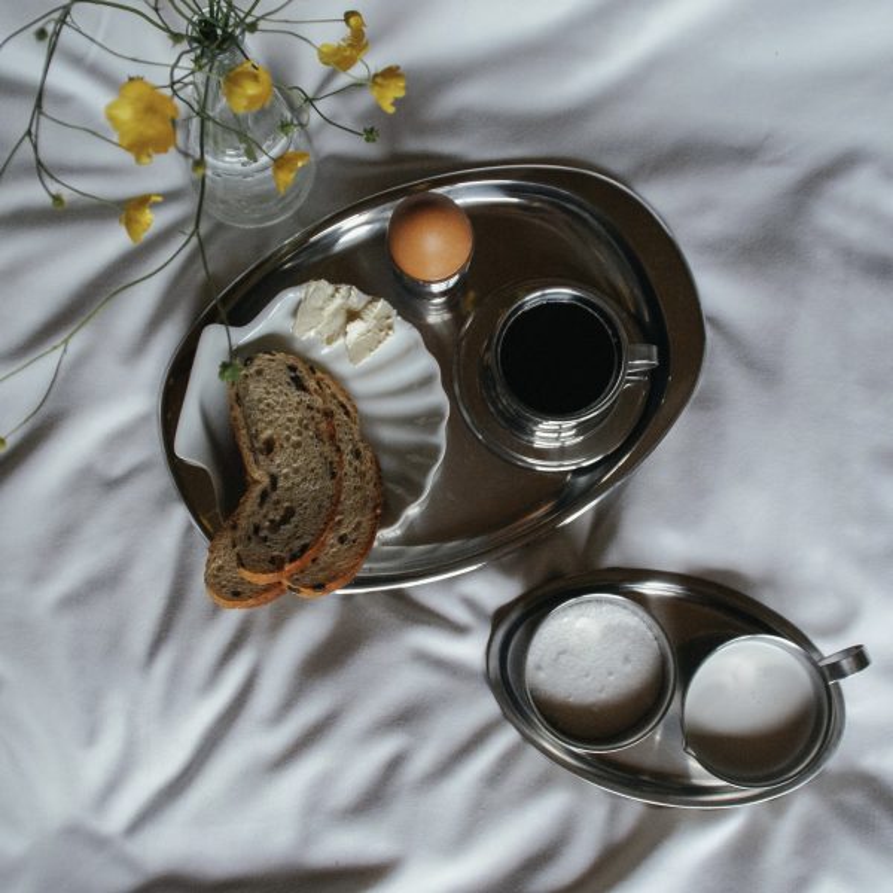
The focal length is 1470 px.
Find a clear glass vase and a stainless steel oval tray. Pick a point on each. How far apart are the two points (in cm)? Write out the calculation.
Clear glass vase: pixel (244, 146), depth: about 78.2 cm
Stainless steel oval tray: pixel (503, 255), depth: about 83.2 cm
Offset across the image: about 14.8 cm
Depth offset = 83.2 - 78.2 = 5.0 cm
Distance = sqrt(offset across the image^2 + depth offset^2) = sqrt(14.8^2 + 5.0^2) = 15.6 cm
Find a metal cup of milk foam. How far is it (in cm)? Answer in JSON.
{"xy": [761, 707], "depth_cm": 77.3}
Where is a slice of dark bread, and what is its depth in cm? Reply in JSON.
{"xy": [283, 468], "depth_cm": 77.7}
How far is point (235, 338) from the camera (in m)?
0.798
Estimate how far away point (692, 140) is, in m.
0.856
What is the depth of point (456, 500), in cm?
80.7
